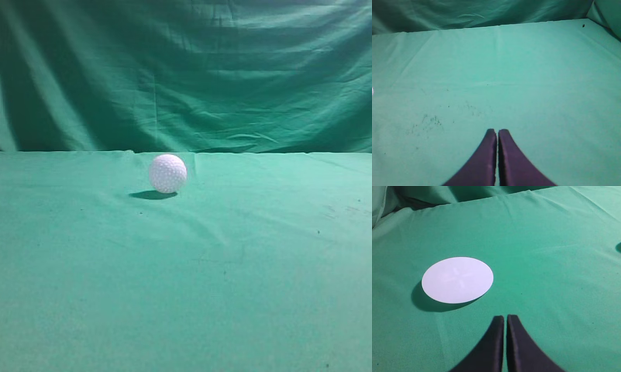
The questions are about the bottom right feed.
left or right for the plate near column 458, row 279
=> Left.
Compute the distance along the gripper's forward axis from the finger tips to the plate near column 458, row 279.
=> 21.6 cm.
